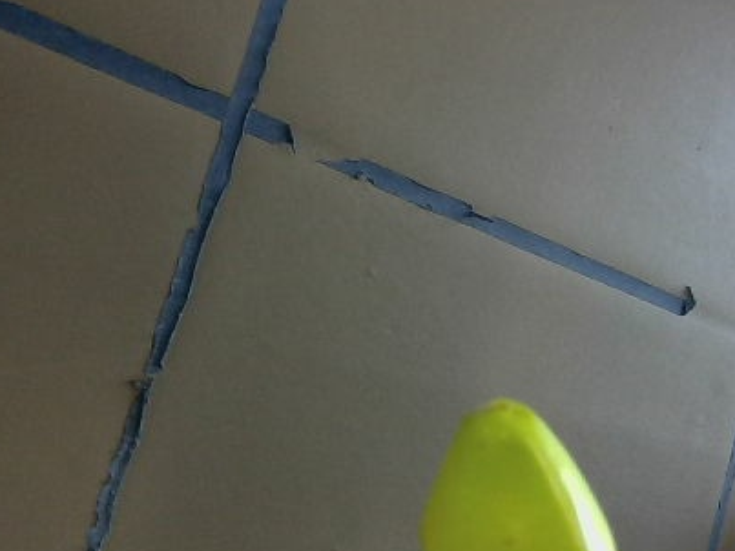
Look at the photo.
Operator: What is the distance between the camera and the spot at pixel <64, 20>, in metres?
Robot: Approximately 0.300 m
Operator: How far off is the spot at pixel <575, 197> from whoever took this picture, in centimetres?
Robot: Approximately 44.0 cm
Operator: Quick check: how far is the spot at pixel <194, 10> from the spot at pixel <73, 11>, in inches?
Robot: Approximately 1.7 in
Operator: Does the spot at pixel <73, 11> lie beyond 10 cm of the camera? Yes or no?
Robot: Yes
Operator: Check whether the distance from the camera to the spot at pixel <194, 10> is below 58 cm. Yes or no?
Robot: Yes
